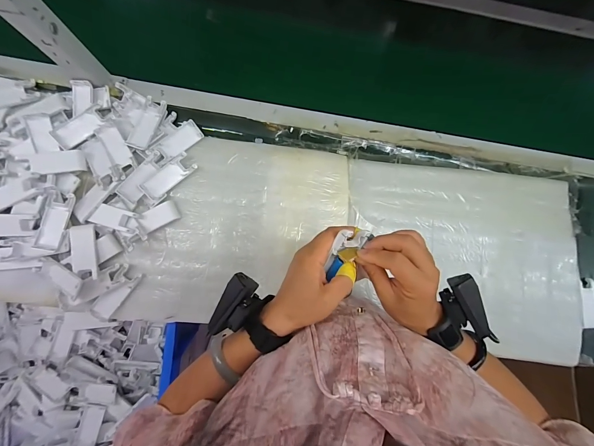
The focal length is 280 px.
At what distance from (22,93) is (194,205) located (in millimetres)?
373

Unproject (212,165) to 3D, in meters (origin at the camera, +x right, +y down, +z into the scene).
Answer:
(-0.168, -0.113, 0.565)

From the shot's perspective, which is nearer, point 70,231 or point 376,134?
point 70,231

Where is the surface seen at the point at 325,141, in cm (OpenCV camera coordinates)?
(6.0, -17.2, 59.7)

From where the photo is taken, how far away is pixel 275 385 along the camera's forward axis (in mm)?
250

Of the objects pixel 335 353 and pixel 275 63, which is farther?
pixel 275 63

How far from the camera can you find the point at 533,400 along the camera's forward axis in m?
0.328

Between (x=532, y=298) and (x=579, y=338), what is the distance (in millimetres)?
122

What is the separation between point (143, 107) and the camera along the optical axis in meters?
0.543

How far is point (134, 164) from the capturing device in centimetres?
52.8

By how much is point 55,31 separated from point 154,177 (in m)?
0.249

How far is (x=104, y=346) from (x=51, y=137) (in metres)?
0.423

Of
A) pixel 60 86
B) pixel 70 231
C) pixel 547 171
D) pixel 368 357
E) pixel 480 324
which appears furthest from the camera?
pixel 547 171

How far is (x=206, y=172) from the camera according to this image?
56.3cm

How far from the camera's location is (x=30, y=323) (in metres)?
0.624

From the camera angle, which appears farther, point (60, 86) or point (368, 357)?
point (60, 86)

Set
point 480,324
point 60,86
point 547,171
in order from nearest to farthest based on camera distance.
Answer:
point 480,324 → point 60,86 → point 547,171

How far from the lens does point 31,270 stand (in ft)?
1.615

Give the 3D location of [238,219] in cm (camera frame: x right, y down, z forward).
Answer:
(-11.4, -0.6, 55.7)

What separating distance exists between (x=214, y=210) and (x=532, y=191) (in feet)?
2.193

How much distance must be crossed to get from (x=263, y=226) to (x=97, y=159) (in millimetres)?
331

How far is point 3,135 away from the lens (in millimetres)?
512

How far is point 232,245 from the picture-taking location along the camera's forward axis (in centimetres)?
54.9
